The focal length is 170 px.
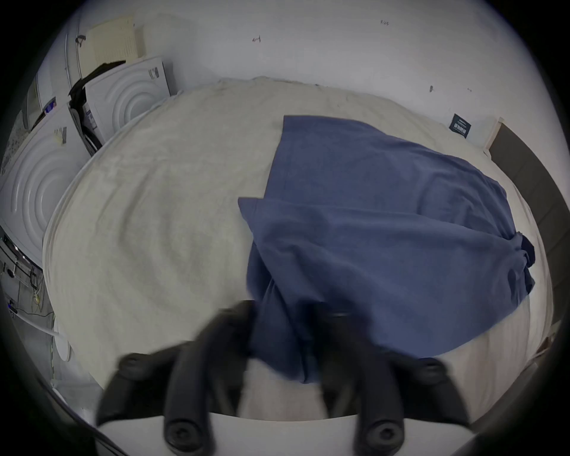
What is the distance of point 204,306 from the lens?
108mm

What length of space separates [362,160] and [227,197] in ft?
0.578

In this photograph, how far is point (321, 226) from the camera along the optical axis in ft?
0.544

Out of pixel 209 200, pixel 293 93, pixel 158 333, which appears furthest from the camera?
pixel 293 93

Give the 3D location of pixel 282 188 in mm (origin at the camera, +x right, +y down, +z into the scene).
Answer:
(-3, -41, 169)

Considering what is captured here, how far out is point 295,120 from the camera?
24.1 cm

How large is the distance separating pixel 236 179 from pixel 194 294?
0.410 feet

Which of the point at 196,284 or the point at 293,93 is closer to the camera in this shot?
the point at 196,284

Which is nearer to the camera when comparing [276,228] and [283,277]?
[283,277]

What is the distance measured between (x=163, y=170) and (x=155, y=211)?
0.081 metres

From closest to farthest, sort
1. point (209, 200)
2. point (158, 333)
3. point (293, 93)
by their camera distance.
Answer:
1. point (158, 333)
2. point (209, 200)
3. point (293, 93)

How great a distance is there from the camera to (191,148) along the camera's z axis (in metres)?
0.218

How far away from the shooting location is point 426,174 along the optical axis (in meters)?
0.198

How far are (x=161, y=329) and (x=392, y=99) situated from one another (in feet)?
3.818

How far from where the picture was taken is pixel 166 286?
0.113 metres

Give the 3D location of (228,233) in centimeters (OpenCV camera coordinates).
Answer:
(-4.9, 0.4, 14.1)

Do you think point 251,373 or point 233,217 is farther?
point 233,217

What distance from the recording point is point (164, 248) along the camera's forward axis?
0.430 ft

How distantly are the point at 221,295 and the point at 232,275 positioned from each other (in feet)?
0.058

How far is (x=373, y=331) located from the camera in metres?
0.124

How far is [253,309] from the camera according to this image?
0.367 ft

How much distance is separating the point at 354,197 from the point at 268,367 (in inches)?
6.80

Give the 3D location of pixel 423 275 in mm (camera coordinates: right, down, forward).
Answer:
(153, 52, 142)
